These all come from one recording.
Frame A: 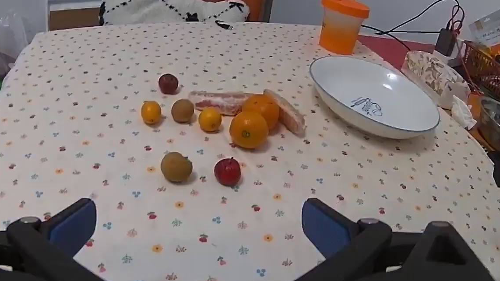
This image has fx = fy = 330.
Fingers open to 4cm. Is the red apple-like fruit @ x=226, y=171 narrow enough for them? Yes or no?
yes
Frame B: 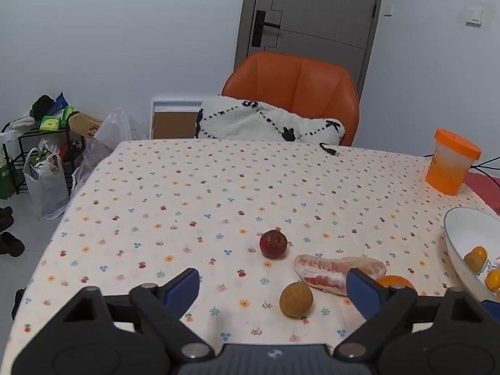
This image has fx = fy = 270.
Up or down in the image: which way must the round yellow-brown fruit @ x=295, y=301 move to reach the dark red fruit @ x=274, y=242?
up
